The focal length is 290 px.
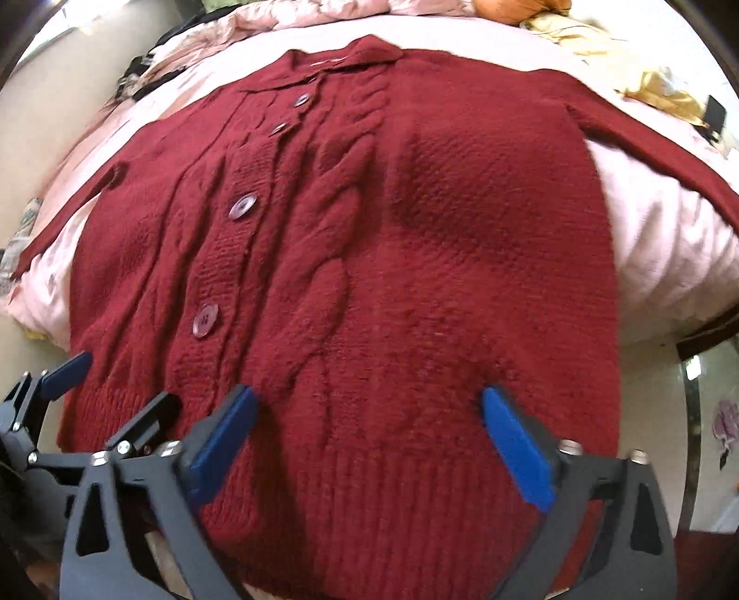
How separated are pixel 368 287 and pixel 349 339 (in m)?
0.028

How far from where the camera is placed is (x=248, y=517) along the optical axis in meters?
0.085

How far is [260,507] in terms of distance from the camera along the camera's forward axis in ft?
0.286

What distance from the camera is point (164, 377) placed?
0.414 ft

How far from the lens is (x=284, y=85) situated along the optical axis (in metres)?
0.286

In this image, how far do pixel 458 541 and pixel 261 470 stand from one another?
0.267 feet

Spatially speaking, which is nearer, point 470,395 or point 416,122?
point 470,395

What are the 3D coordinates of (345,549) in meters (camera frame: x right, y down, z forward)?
(-0.009, 0.090, 0.074)

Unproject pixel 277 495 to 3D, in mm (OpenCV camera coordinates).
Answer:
(-37, 77, 89)

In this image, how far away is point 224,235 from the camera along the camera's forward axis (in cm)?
16.2

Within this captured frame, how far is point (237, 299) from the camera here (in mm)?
141

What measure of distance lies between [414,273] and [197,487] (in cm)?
12.5

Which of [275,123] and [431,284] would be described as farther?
[275,123]

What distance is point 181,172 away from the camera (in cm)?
20.6

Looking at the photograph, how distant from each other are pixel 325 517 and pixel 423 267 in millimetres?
120

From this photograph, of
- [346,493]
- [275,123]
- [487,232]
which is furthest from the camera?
[275,123]

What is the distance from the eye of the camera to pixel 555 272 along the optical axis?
0.447ft
